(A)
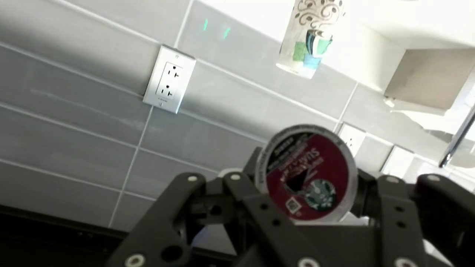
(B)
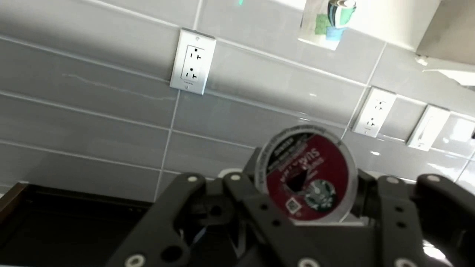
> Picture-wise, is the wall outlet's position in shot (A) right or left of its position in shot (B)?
left
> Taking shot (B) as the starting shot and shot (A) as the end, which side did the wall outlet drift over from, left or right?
right
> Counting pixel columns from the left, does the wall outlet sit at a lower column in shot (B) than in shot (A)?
no
